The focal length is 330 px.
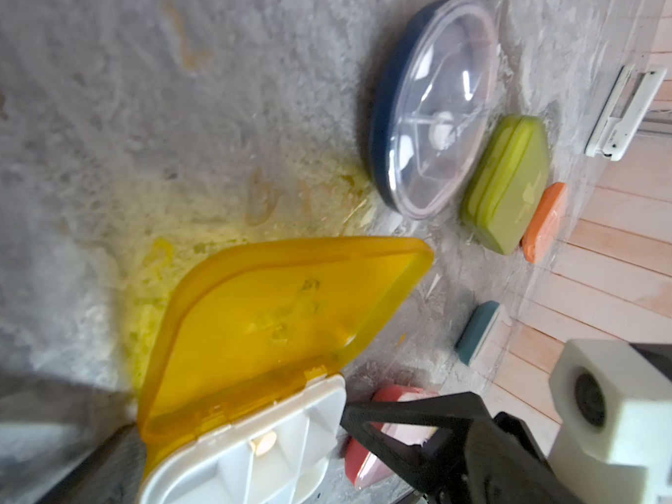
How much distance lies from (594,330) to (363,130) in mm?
787

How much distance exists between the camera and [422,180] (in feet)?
0.461

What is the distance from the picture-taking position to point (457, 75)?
136 mm

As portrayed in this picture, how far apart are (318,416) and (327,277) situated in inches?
2.42

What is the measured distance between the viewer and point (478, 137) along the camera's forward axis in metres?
0.158

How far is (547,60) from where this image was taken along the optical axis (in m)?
0.240

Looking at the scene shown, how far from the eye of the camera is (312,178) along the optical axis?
0.114 meters

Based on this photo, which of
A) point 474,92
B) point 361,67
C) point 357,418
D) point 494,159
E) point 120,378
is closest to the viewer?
point 120,378

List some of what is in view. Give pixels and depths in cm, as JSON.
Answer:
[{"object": "blue-grey", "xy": [476, 331], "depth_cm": 33.4}]

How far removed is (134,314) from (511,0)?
21.3cm

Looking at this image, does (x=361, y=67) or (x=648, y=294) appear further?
(x=648, y=294)

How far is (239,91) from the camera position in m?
0.083

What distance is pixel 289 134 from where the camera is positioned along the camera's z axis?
0.100 meters

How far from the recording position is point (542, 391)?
723 mm

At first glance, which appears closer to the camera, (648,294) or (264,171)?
(264,171)

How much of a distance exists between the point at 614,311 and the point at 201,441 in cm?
83.5

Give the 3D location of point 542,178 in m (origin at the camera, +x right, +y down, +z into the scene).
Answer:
(0.146, -0.049, 0.251)

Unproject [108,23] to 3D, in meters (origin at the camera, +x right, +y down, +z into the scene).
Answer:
(-0.044, -0.041, 0.059)
